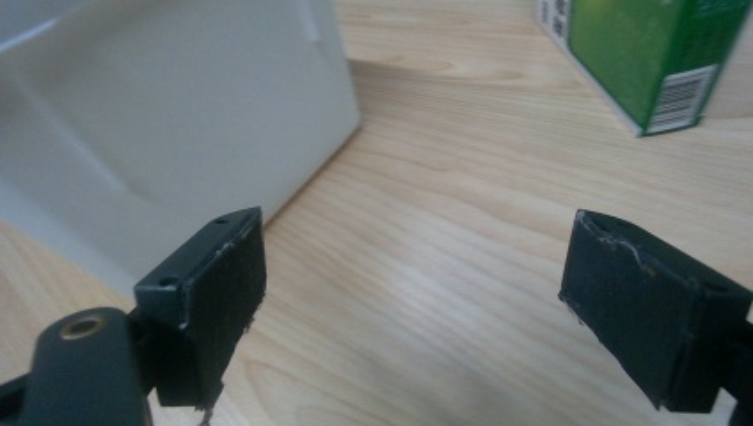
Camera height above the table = 14 centimetres
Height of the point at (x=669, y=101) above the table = 2 centimetres
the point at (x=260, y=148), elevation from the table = 4 centimetres
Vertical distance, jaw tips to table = 5 centimetres
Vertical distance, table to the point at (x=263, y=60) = 7 centimetres
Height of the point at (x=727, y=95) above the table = 0 centimetres
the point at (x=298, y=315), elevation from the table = 0 centimetres
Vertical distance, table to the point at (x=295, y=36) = 7 centimetres
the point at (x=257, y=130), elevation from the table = 5 centimetres
